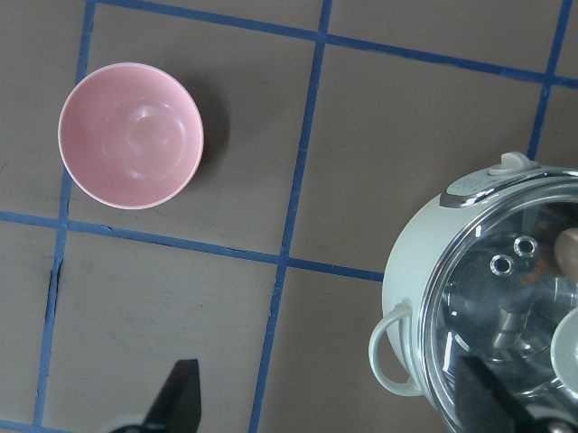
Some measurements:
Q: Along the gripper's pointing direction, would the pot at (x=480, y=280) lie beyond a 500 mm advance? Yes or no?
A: no
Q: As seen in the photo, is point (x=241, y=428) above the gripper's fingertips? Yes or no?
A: no
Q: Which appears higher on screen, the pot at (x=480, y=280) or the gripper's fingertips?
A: the pot at (x=480, y=280)
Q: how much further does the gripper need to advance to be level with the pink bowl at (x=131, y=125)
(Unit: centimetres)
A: 28.5 cm
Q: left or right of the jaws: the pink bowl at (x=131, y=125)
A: left
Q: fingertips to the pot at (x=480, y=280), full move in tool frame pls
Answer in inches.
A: right by 6.9 in, down by 1.2 in and forward by 9.9 in
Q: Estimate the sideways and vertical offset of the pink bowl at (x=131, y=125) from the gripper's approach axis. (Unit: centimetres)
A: left by 17.8 cm and up by 12.3 cm
